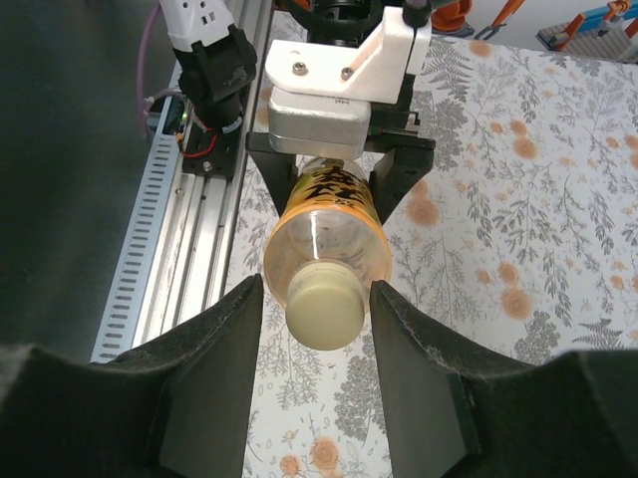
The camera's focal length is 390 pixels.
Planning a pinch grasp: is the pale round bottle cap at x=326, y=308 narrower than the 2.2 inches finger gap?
Yes

